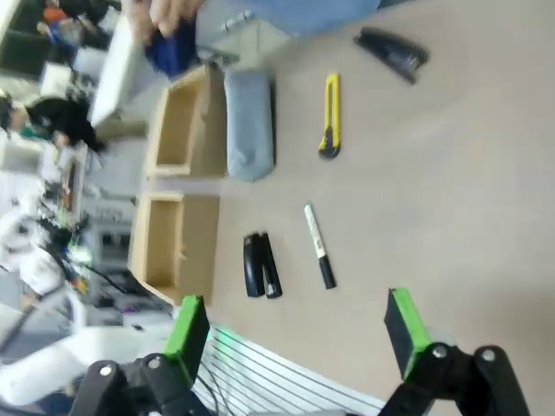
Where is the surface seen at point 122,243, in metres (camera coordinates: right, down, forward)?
(-1.520, 0.345, 3.008)

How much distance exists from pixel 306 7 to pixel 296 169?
28.7 centimetres

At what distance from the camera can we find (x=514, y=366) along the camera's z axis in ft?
0.91

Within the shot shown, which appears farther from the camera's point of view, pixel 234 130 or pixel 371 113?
pixel 234 130

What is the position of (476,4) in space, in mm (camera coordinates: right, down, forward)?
(271, -280, 334)

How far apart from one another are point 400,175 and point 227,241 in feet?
1.26

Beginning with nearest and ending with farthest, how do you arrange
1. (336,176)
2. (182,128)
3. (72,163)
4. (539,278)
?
(539,278) < (336,176) < (182,128) < (72,163)

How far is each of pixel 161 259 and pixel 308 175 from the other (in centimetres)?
47.4

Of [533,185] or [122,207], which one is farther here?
[122,207]

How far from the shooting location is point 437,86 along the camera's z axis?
381mm

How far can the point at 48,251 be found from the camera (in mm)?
860

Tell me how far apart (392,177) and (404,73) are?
14.7 centimetres

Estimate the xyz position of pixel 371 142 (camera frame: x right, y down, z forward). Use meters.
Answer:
(0.133, -0.093, 0.451)

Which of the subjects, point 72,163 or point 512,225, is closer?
point 512,225

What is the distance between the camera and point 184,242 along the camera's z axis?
0.65m

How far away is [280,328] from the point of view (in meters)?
0.54

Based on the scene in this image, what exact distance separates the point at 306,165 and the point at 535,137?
1.140 ft

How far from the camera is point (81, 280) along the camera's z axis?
7.266 feet

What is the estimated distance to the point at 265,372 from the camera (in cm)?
76.1

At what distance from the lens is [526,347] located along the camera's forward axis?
0.898ft

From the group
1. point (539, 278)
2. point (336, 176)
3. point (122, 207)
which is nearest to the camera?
point (539, 278)

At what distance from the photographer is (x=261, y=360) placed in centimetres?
77.5

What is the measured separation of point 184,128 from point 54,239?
1.786ft
